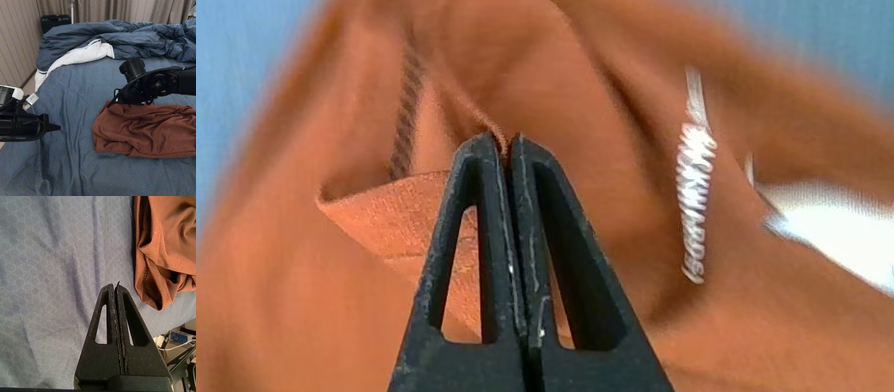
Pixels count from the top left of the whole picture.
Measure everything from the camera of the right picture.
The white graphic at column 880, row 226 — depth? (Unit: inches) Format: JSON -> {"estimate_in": 8.2}
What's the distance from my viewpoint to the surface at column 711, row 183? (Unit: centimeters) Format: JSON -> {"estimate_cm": 20.8}
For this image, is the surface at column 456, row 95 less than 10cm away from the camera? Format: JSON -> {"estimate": false}
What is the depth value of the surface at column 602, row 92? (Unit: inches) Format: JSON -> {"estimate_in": 8.3}
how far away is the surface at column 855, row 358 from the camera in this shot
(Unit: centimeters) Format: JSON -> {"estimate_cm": 20.5}
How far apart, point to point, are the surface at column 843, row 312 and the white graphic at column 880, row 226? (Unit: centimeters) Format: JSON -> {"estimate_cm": 2.9}
